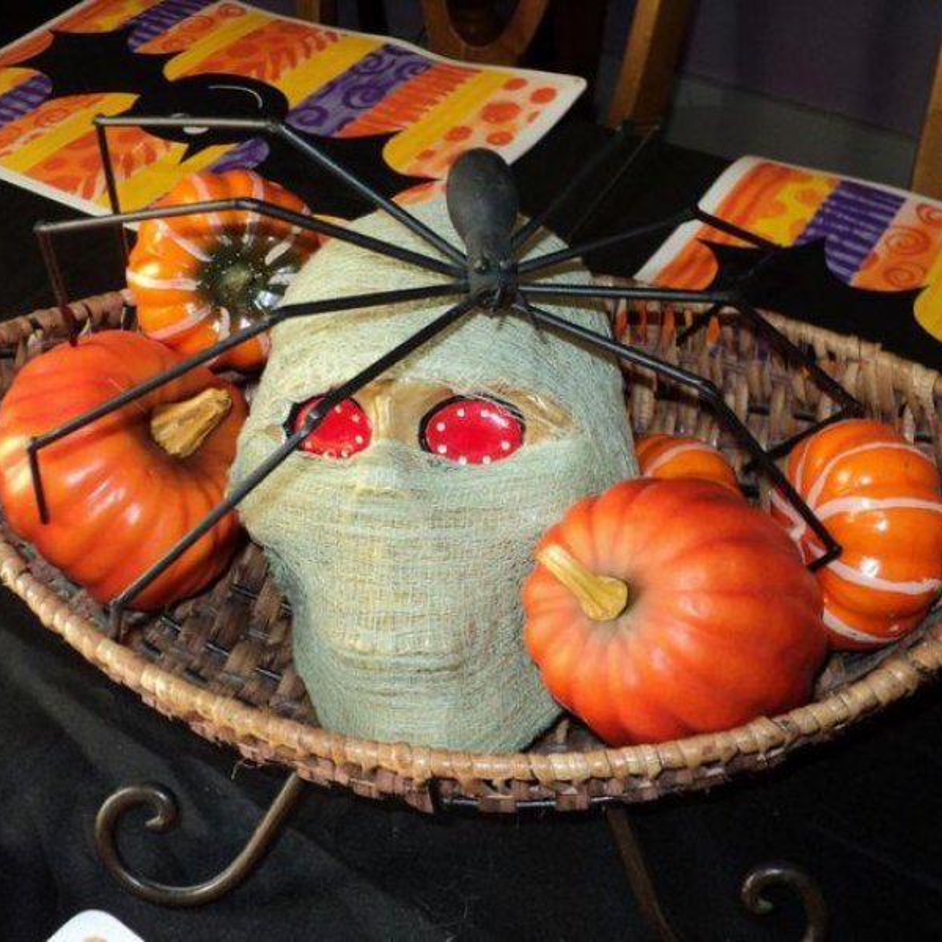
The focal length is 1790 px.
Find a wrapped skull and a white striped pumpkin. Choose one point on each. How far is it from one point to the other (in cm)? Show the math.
Wrapped skull: pixel (422, 497), depth ≈ 63.1 cm
White striped pumpkin: pixel (870, 529), depth ≈ 67.0 cm
Gap across the image ≈ 16.8 cm
Depth gap = 67.0 - 63.1 = 3.9 cm
Total distance = √(gap across the image² + depth gap²) = √(16.8² + 3.9²) = 17.2 cm
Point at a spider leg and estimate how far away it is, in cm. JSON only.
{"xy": [209, 354], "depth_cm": 58.3}
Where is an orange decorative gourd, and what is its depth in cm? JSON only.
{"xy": [670, 610], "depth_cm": 60.8}
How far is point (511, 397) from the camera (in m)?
0.646
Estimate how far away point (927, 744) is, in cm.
72.2
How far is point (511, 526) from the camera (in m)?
0.643
